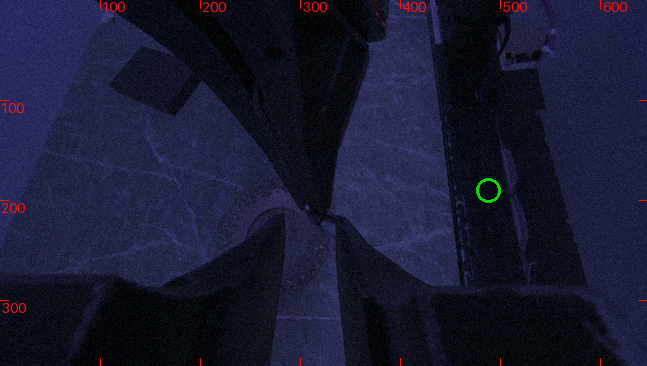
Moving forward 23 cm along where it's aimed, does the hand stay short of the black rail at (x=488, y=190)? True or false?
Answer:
false
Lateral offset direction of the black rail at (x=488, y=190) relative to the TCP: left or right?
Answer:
right
